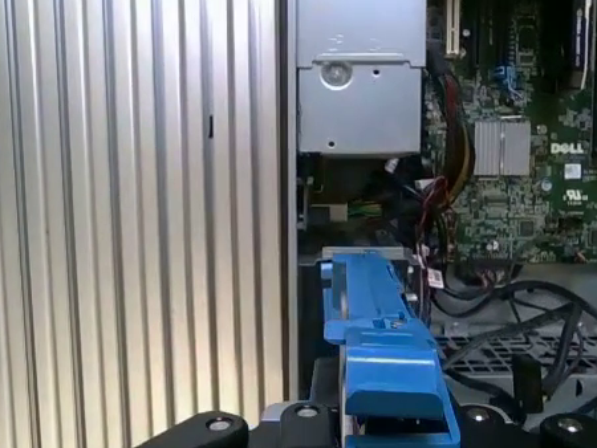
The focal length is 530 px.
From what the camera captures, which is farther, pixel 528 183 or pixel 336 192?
pixel 528 183

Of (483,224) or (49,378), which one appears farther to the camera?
(49,378)

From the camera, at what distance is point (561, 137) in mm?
411

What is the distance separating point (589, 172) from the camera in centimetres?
41.2

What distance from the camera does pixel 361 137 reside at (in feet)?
0.905

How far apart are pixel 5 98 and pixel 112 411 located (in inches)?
11.66

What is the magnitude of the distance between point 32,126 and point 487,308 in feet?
1.409

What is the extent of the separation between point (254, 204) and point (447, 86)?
0.201 metres

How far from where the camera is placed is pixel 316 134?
0.277 metres

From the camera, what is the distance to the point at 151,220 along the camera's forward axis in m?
0.471

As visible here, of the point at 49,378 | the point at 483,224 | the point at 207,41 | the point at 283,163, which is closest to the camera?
the point at 283,163

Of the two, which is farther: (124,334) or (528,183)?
(124,334)

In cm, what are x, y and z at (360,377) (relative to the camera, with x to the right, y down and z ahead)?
(1.2, 3.1, 10.5)

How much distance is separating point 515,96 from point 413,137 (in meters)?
0.186

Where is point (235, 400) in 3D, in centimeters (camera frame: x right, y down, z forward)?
(-5.7, 16.0, 48.1)

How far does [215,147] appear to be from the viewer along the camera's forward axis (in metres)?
0.465

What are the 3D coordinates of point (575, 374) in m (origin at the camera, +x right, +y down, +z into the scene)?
(0.189, 0.103, 0.347)

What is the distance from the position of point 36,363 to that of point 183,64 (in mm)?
303

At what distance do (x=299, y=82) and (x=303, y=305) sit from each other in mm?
121

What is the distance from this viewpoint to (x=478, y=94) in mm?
413

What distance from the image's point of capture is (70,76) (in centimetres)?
46.8

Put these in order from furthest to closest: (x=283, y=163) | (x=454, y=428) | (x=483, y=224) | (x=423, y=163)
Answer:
(x=483, y=224) → (x=423, y=163) → (x=283, y=163) → (x=454, y=428)

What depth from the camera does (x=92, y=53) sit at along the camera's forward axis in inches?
18.21
